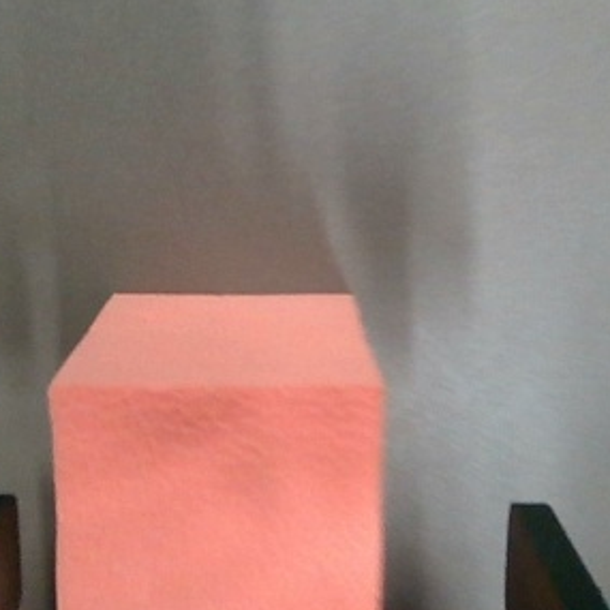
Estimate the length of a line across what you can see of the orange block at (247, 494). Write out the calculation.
Real size ≈ 5.6 cm
Edges: (56, 494), (379, 494)
Apparent size = 379 − 56 = 323 px
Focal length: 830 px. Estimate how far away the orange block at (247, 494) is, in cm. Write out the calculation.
Depth = focal length × real size / apparent size = 830 × 5.6 / 323 = 14.4 cm
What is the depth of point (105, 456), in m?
0.140
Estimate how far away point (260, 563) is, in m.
0.146
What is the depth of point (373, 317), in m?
0.206
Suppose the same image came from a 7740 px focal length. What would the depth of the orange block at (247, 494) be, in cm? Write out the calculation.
Depth = focal length × real size / apparent size = 7740 × 5.6 / 323 = 134.2 cm
